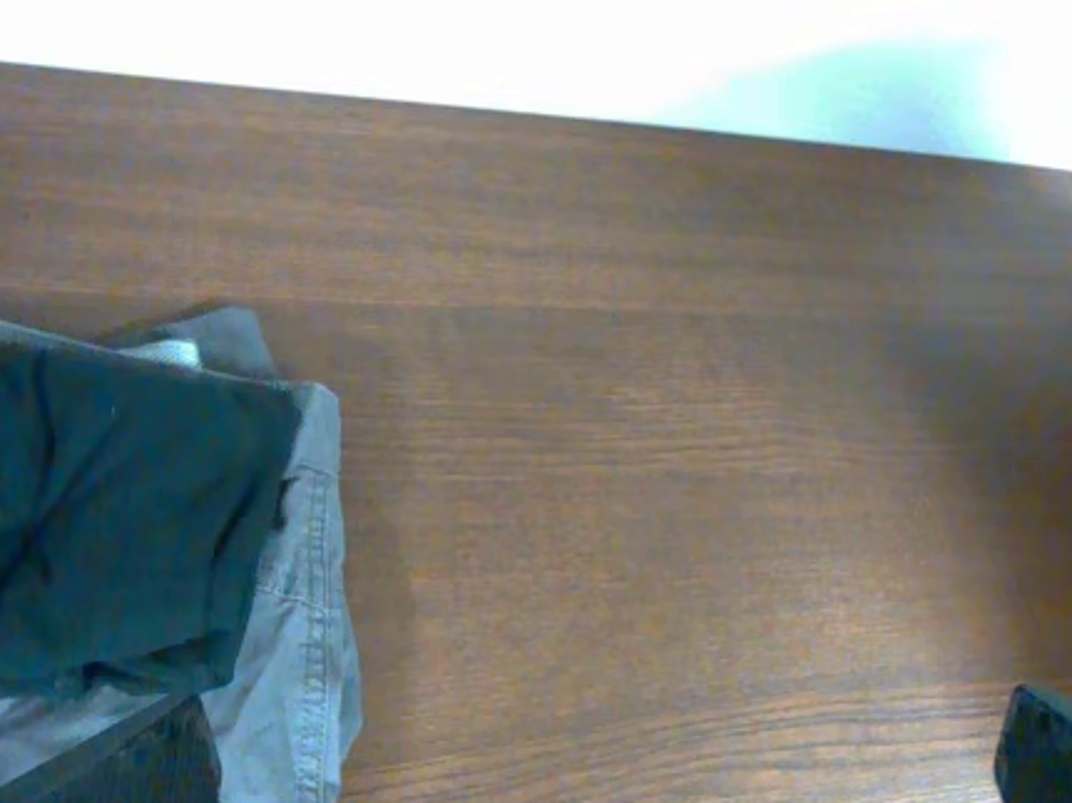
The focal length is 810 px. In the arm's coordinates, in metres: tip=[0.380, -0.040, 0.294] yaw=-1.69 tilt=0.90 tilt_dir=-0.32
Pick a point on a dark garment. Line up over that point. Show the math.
Dark garment: at (50, 481)
Spot straight below the gripper: (444, 785)
Error right in the image ≈ -0.158 m
Error up in the image ≈ 0.100 m
Image right, in the arm's axes = (cos(yaw), sin(yaw)) = (cos(-1.69), sin(-1.69)) = (-0.119, -0.993)
Image up, in the arm's axes = (-sin(yaw), cos(yaw)) = (0.993, -0.119)
Move = error right × image right + error up × image up = -0.158 × (-0.119, -0.993) + 0.100 × (0.993, -0.119) = (0.118, 0.145) m
New position = tip + move = (0.380, -0.040) + (0.118, 0.145) = (0.498, 0.105) m
Length of the move = √(0.118² + 0.145²) = 0.187 m
Lined up to begin with (within 0.02 m)? 0.187 ≥ 0.02, so no
